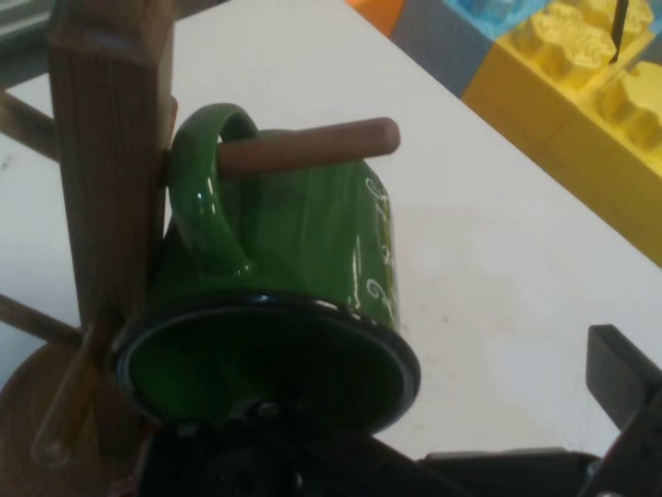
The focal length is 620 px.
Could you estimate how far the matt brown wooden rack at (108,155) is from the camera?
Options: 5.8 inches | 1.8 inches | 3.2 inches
5.8 inches
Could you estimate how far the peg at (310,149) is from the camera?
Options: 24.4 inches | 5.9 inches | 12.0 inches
5.9 inches
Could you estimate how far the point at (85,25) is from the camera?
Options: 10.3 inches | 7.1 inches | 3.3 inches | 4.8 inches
4.8 inches
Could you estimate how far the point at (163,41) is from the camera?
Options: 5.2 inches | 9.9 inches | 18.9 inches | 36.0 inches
5.2 inches
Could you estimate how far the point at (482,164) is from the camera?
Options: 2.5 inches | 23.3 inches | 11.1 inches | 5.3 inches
23.3 inches
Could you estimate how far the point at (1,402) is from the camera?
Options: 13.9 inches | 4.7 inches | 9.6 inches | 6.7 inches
13.9 inches
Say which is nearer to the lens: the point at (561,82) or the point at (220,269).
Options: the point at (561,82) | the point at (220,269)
the point at (220,269)
